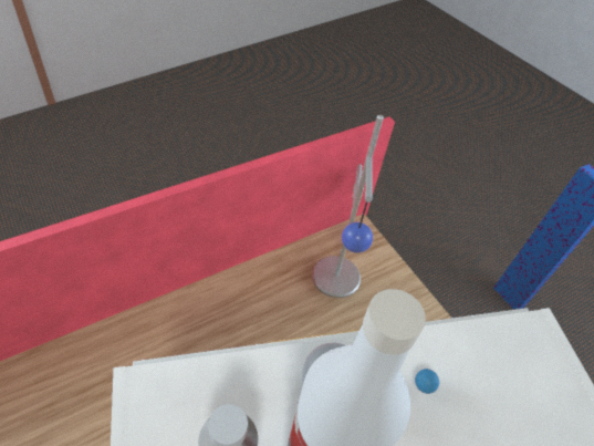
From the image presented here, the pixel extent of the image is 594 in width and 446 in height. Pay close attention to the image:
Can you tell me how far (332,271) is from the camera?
4.030ft

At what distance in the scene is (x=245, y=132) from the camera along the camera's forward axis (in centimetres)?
259.3

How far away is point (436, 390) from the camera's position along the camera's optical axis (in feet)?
1.773

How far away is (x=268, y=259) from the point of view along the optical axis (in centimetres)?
125.0

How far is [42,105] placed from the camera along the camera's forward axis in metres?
2.570

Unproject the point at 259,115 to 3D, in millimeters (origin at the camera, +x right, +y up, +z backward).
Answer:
(-201, 575, -2690)

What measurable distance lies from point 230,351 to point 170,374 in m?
0.071

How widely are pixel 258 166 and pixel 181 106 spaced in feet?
5.976

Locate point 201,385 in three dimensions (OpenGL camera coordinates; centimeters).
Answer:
(-10.1, -17.2, -53.4)

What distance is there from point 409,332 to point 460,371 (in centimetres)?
35.9

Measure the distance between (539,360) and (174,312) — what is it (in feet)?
2.558

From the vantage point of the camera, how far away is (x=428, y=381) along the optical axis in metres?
0.535

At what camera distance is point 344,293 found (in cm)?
119.1

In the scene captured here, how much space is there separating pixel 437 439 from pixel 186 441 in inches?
10.04

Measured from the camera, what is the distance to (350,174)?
3.950 feet

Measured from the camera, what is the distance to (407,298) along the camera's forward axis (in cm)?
27.0

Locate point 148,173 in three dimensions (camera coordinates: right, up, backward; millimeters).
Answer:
(-690, 232, -2343)

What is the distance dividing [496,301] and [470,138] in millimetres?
1036
